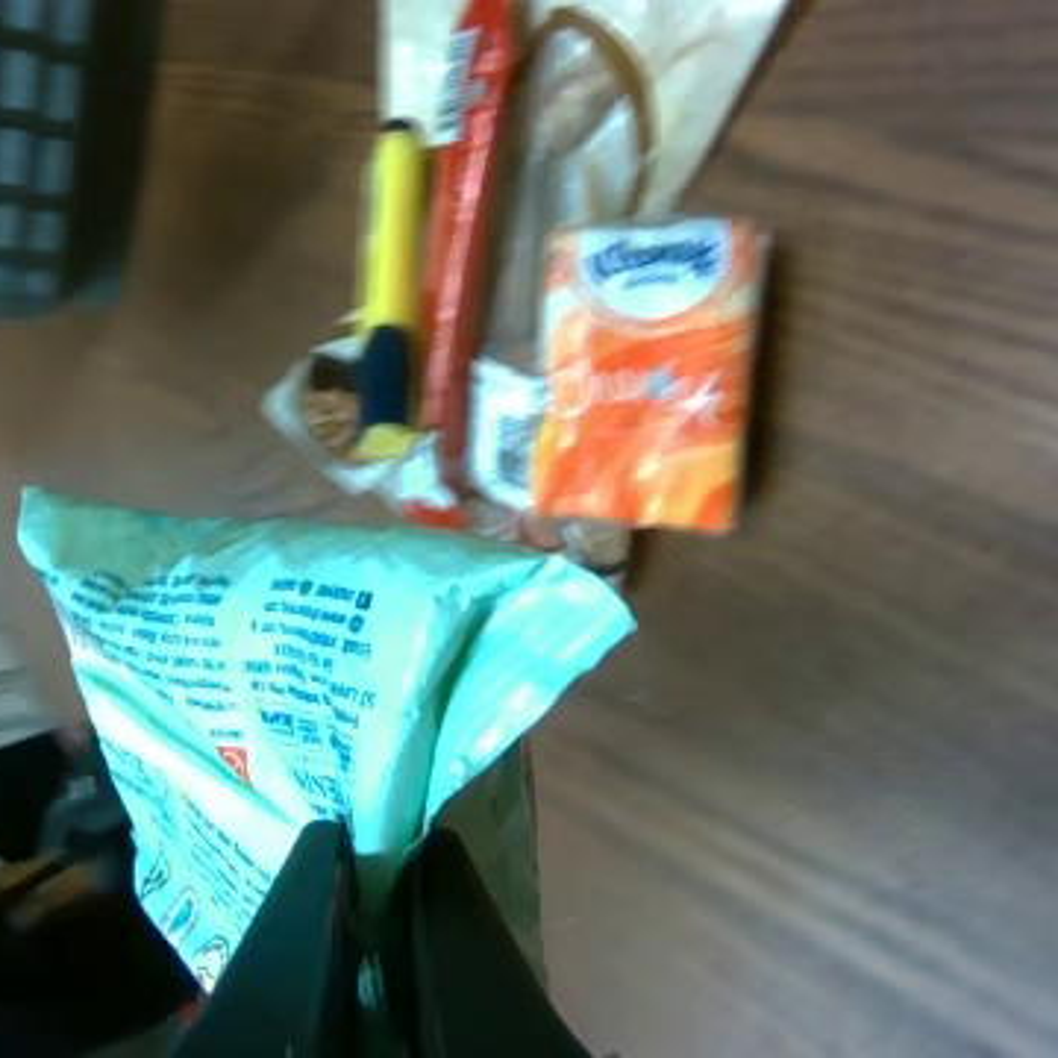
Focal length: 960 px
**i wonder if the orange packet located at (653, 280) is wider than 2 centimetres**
yes

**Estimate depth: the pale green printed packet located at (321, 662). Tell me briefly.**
Maybe 10.1 centimetres.

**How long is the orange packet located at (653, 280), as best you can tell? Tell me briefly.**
Somewhere around 7.3 centimetres.

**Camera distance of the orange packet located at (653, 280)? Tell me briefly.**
22.8 centimetres, roughly.

